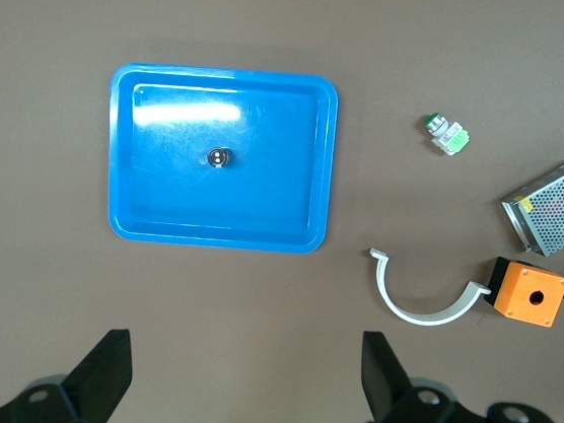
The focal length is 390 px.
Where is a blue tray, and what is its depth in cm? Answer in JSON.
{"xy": [266, 122], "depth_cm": 59.9}
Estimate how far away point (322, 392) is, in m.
0.67
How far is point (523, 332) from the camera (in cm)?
64.4
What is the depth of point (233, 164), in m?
0.61
